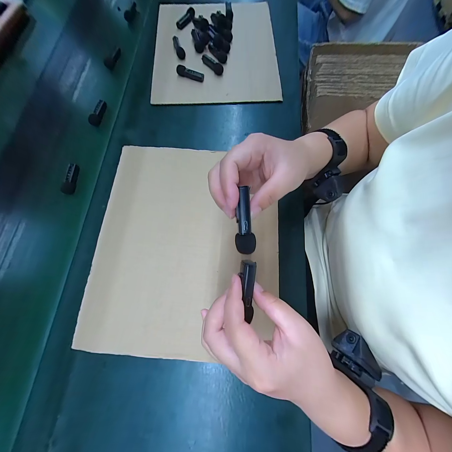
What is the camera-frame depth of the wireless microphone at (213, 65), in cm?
45.9
